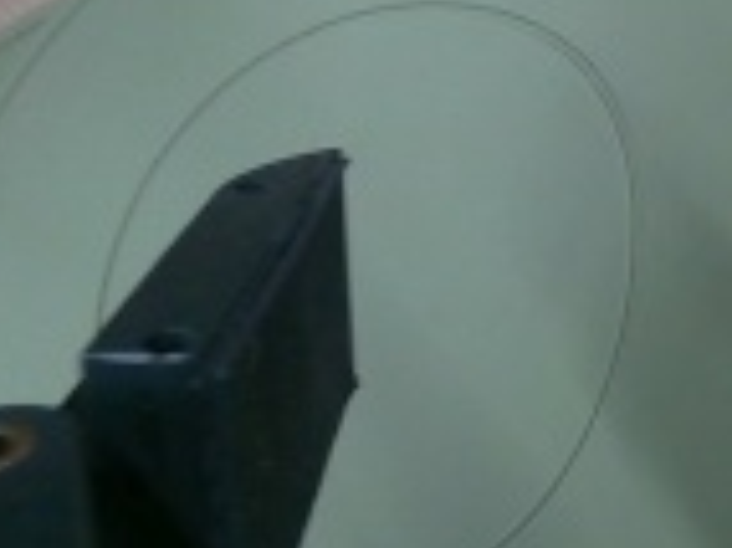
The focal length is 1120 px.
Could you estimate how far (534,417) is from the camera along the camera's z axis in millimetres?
117

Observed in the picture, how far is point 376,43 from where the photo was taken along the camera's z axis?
159mm

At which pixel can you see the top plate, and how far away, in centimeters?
(504, 212), 13.1 centimeters

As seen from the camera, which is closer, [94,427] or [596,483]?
[94,427]

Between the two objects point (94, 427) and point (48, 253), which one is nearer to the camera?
point (94, 427)

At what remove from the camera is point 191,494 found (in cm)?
7.4

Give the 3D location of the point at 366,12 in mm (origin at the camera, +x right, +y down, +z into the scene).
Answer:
(0, -38, 162)

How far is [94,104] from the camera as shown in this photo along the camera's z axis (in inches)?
7.19

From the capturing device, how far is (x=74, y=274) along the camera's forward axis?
17.4cm

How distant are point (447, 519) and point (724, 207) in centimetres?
4.7

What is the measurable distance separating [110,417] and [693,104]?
7.3 cm

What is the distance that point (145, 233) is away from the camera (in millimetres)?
170

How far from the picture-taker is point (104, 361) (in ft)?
0.240

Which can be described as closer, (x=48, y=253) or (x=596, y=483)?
(x=596, y=483)

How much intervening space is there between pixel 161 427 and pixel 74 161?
0.116 meters

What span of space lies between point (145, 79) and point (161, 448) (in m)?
0.115

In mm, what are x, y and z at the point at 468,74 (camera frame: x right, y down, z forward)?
(14, -27, 150)

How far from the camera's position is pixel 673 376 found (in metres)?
0.107
